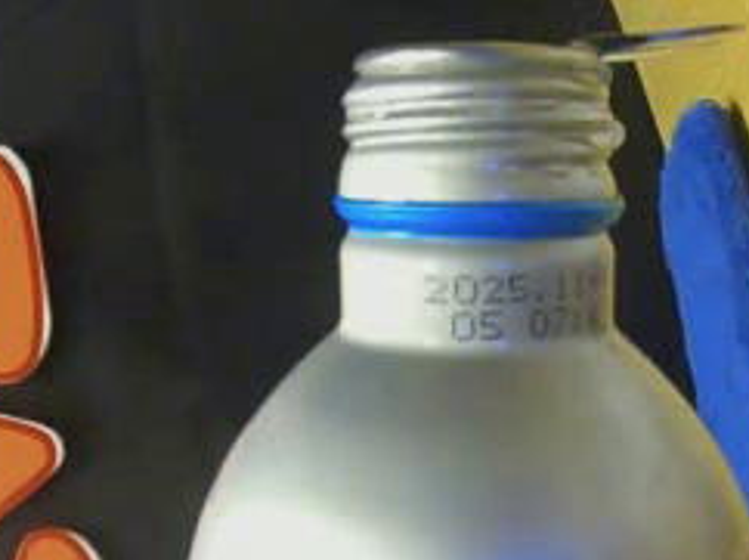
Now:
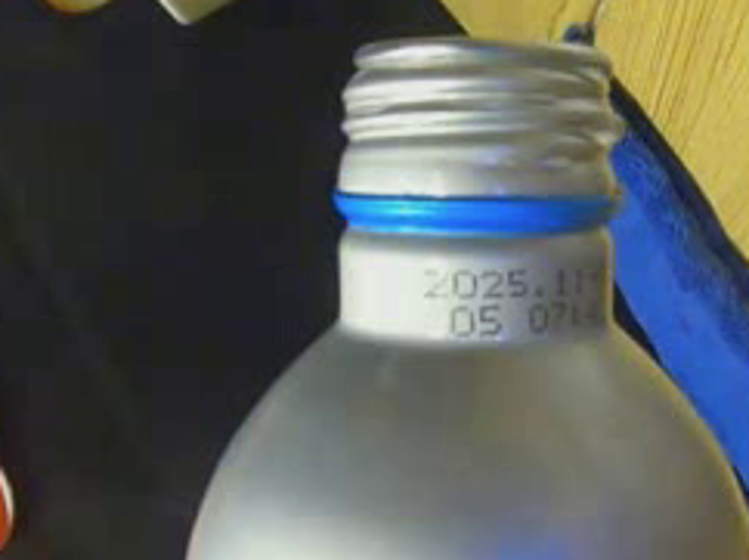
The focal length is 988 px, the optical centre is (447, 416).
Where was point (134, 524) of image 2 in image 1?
[155, 395]
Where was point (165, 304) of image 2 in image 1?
[255, 207]
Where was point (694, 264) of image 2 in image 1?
out of view
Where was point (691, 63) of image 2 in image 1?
out of view
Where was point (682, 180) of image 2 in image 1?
out of view
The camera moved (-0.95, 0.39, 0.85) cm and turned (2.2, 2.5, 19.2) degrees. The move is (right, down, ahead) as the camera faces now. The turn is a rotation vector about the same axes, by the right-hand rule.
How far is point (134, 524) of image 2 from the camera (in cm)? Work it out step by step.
Same point in image 1: (155, 395)
Lens distortion: too large to triangulate
Depth by eye ≈ 49.9 cm
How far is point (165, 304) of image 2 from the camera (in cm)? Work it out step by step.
Same point in image 1: (255, 207)
Lens distortion: too large to triangulate
Depth by eye ≈ 52.5 cm
